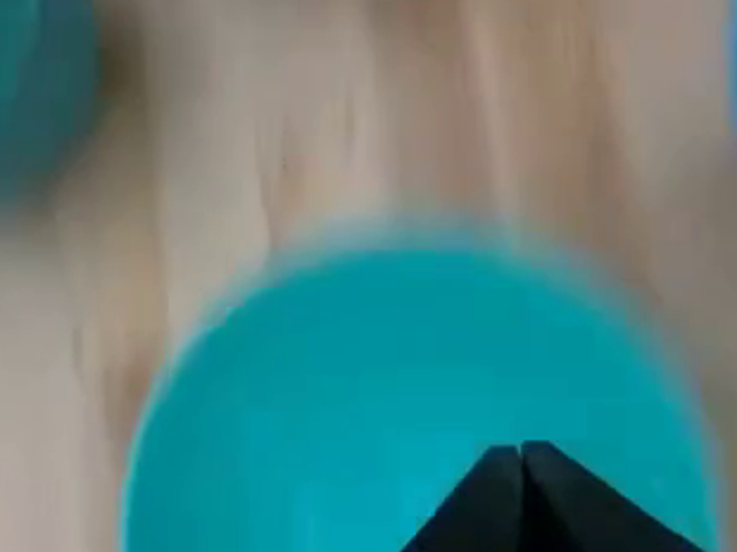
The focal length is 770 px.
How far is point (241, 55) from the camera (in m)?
0.296
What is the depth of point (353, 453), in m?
0.249
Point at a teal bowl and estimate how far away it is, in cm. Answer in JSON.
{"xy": [417, 348], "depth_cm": 23.1}
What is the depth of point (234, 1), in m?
0.300
